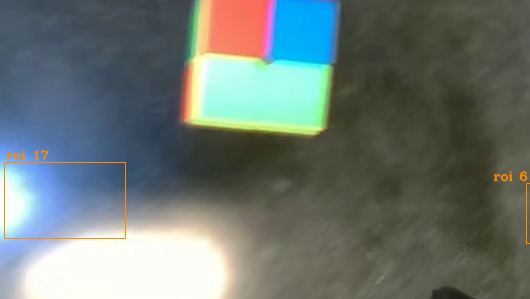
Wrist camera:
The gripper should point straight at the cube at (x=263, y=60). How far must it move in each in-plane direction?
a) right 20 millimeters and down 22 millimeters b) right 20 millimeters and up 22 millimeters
b)
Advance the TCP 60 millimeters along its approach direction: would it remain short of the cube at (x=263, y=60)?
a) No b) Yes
b)
